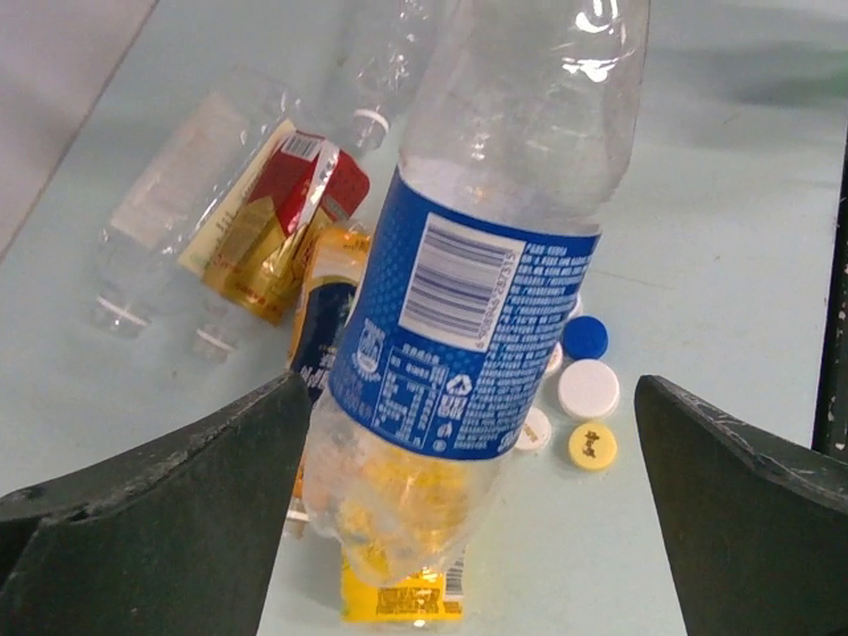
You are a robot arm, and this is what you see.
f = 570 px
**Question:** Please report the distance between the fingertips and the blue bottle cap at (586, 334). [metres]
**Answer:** Around 0.245 metres

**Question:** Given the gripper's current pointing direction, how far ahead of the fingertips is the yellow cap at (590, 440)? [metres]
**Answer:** Around 0.086 metres

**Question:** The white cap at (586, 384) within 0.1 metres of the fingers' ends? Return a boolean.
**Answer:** False

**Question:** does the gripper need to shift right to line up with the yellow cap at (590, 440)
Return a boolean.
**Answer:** True

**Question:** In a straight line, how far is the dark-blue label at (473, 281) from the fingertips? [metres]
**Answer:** Around 0.028 metres

